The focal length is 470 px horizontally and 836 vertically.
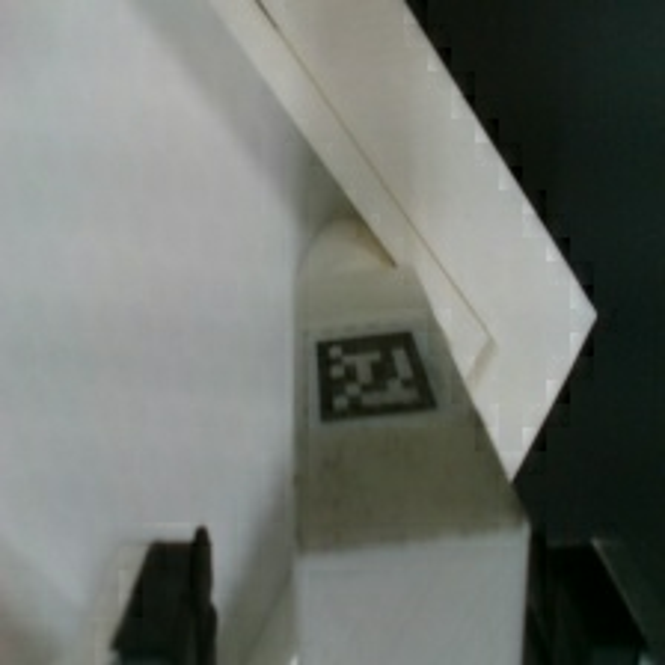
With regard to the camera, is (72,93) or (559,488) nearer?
(72,93)

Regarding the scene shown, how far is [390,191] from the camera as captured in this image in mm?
114

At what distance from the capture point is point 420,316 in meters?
0.100

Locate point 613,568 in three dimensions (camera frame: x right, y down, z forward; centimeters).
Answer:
(4.5, 2.2, 7.6)

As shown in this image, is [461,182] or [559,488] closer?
[461,182]

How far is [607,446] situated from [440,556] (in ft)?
0.457

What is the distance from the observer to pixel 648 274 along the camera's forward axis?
157 mm

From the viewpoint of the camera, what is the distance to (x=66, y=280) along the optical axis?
138 mm

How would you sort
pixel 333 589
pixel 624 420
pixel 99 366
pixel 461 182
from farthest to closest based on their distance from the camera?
pixel 624 420
pixel 99 366
pixel 461 182
pixel 333 589

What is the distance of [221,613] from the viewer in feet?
0.539

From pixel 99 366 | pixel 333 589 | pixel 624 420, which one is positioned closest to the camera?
pixel 333 589

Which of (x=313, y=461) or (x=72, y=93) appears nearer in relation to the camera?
(x=313, y=461)

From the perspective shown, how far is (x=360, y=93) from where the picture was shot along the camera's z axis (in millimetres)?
109

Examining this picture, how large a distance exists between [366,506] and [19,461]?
135 mm

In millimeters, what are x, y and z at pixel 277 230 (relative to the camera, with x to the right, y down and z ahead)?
(-18, -16, 140)

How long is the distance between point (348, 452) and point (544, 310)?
78mm

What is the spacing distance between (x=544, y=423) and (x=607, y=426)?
0.024 metres

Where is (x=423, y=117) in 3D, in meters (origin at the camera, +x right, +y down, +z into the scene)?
(0.020, -0.028, 0.111)

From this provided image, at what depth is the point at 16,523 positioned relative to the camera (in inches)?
5.97

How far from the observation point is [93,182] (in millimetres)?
133

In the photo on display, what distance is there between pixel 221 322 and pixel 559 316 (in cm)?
9.7

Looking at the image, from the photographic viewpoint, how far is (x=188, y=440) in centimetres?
15.1

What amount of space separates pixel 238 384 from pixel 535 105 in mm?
103
